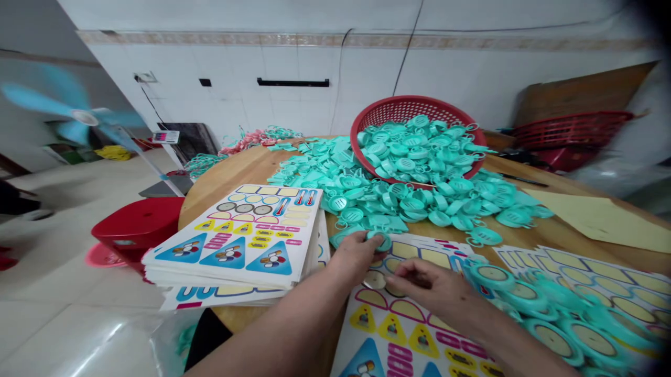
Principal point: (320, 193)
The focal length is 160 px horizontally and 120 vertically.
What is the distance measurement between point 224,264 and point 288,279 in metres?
0.092

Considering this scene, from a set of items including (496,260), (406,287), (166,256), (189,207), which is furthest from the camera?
(189,207)

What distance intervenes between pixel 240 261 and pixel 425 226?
15.16 inches

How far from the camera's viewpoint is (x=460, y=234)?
0.358 metres

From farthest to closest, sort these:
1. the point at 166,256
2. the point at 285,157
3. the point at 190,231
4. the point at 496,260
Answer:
the point at 285,157 > the point at 496,260 > the point at 190,231 > the point at 166,256

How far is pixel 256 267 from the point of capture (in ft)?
0.733

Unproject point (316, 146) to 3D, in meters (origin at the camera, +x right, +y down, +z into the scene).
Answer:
(-0.019, -0.284, 0.753)

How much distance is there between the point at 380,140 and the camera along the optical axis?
0.456 meters

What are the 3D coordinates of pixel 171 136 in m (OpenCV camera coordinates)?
(-1.304, -0.653, 1.435)

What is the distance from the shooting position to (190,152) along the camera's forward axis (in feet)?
5.387

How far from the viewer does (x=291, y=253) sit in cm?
24.6

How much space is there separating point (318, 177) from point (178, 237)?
373mm

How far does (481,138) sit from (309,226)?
1.950 feet

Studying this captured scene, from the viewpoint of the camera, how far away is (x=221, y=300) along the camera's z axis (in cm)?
20.9

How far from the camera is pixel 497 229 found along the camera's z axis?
1.258ft

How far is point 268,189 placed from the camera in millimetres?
406

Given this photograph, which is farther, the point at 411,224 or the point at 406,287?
the point at 411,224

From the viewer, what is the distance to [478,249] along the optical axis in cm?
32.2

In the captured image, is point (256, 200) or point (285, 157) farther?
point (285, 157)

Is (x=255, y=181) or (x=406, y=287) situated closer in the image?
(x=406, y=287)

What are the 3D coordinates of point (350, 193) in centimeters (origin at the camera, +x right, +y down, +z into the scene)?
(7.1, 0.3, 38.9)

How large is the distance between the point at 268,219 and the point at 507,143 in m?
2.023

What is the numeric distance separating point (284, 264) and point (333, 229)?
0.157 m
